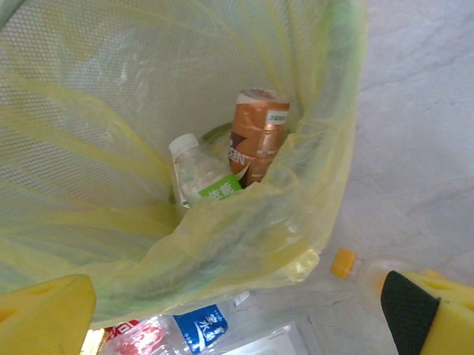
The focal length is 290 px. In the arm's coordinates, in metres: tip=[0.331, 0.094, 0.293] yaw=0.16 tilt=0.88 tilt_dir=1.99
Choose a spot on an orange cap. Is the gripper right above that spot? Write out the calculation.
Orange cap: at (344, 259)
Where the gripper would land: (310, 291)
Error right in the picture ≈ 0.041 m
Error up in the picture ≈ 0.031 m
Picture right, in the arm's axes = (cos(yaw), sin(yaw)) = (cos(0.16), sin(0.16)) = (0.987, 0.159)
Picture up, in the arm's axes = (-sin(yaw), cos(yaw)) = (-0.159, 0.987)
Move = error right · picture right + error up · picture up = 0.041 · (0.987, 0.159) + 0.031 · (-0.159, 0.987) = (0.036, 0.037) m
New position = tip + move = (0.331, 0.094) + (0.036, 0.037) = (0.367, 0.131) m
Distance to move = √(0.036² + 0.037²) = 0.052 m
Lined up (within 0.02 m)? 0.052 ≥ 0.02, so no
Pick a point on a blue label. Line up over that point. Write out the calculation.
Blue label: at (201, 325)
Where the gripper would land: (310, 291)
Error right in the picture ≈ -0.111 m
Error up in the picture ≈ -0.033 m
Picture right, in the arm's axes = (cos(yaw), sin(yaw)) = (cos(0.16), sin(0.16)) = (0.987, 0.159)
Picture up, in the arm's axes = (-sin(yaw), cos(yaw)) = (-0.159, 0.987)
Move = error right · picture right + error up · picture up = -0.111 · (0.987, 0.159) + (-0.033) · (-0.159, 0.987) = (-0.104, -0.050) m
New position = tip + move = (0.331, 0.094) + (-0.104, -0.050) = (0.227, 0.044) m
Distance to move = √((-0.104)² + (-0.050)²) = 0.115 m
Lined up to begin with (within 0.02 m)? 0.115 ≥ 0.02, so no
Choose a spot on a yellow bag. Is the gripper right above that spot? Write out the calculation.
Yellow bag: at (107, 79)
Where the gripper would land: (310, 291)
Error right in the picture ≈ -0.162 m
Error up in the picture ≈ 0.199 m
Picture right, in the arm's axes = (cos(yaw), sin(yaw)) = (cos(0.16), sin(0.16)) = (0.987, 0.159)
Picture up, in the arm's axes = (-sin(yaw), cos(yaw)) = (-0.159, 0.987)
Move = error right · picture right + error up · picture up = -0.162 · (0.987, 0.159) + 0.199 · (-0.159, 0.987) = (-0.192, 0.171) m
New position = tip + move = (0.331, 0.094) + (-0.192, 0.171) = (0.139, 0.265) m
Distance to move = √((-0.192)² + 0.171²) = 0.257 m
Lined up (within 0.02 m)? 0.257 ≥ 0.02, so no
